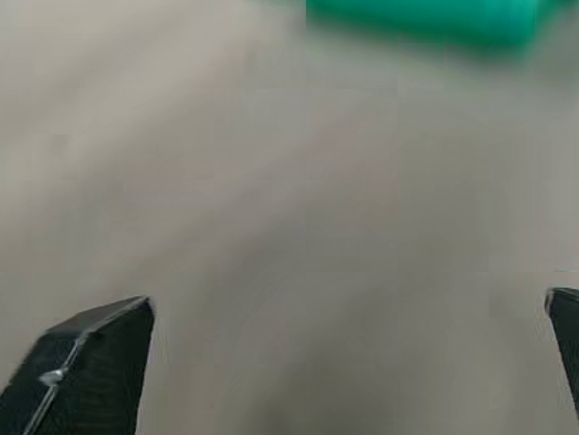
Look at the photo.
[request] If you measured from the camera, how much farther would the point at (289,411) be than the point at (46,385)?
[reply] 4.0 centimetres.
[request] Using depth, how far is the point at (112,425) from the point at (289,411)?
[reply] 3.7 centimetres.
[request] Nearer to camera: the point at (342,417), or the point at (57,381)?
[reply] The point at (57,381).
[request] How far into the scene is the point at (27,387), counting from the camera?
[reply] 6.4 centimetres.
